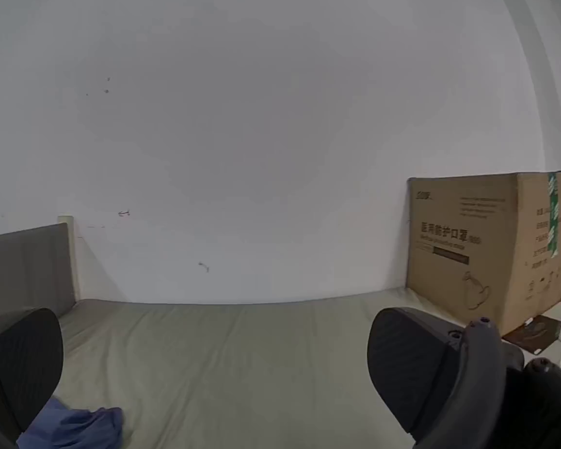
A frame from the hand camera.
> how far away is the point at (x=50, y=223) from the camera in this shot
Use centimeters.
Looks like 94.4 cm.
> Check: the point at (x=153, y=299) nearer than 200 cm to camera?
yes
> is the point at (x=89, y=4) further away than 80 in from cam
no
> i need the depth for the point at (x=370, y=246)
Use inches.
Roughly 48.1 in from the viewpoint.
